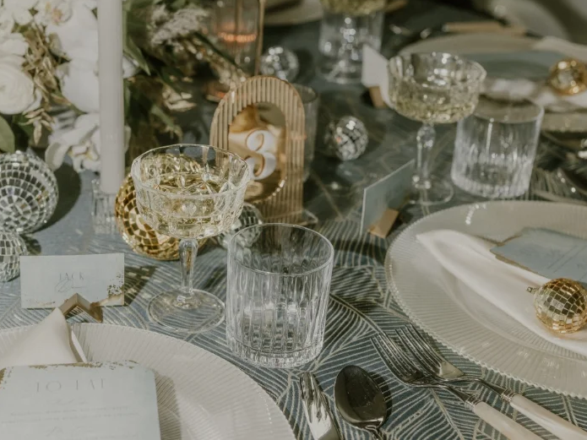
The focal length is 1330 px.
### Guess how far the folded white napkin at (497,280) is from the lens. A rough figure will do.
roughly 112 cm

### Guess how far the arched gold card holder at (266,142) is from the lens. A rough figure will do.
roughly 121 cm

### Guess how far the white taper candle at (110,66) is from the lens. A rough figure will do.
roughly 114 cm

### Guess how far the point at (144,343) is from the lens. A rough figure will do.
roughly 103 cm

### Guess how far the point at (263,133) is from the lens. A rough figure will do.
roughly 121 cm

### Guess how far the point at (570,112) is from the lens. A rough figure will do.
roughly 145 cm

